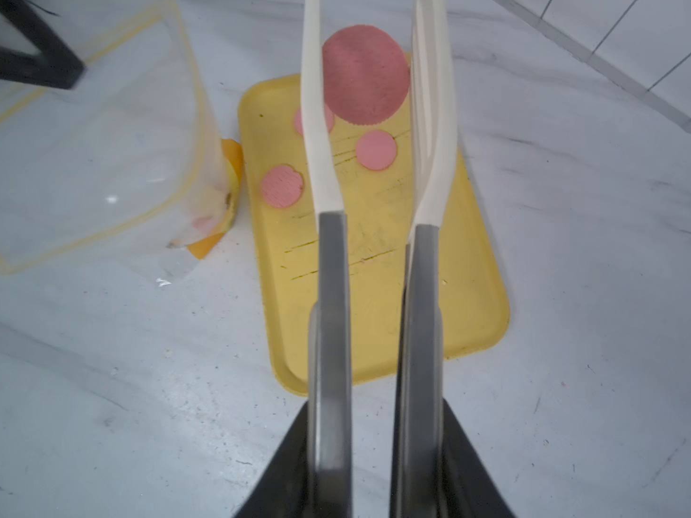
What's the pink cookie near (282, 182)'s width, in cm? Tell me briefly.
The pink cookie near (282, 182) is roughly 4.2 centimeters across.
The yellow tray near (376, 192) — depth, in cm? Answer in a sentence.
In this image, the depth of the yellow tray near (376, 192) is roughly 32.7 centimeters.
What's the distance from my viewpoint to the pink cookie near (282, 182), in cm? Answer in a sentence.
The camera is separated from the pink cookie near (282, 182) by 32.5 centimeters.
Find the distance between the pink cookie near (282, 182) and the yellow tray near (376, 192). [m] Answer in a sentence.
The 3D distance between the pink cookie near (282, 182) and the yellow tray near (376, 192) comes to 0.097 meters.
